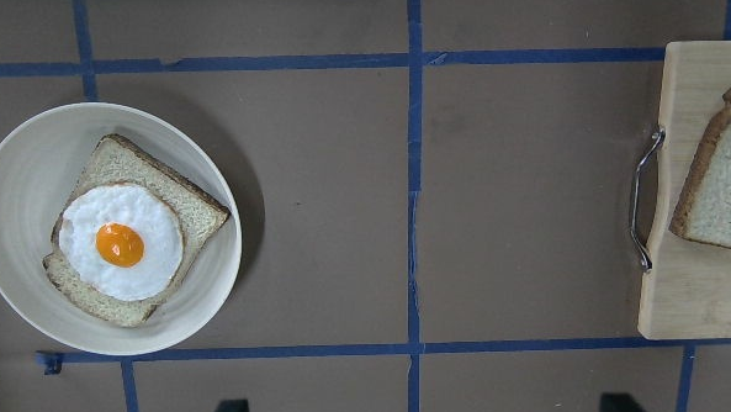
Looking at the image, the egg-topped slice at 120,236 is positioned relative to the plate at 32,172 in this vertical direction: down.
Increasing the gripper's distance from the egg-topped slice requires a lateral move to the right.
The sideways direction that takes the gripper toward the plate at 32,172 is left.
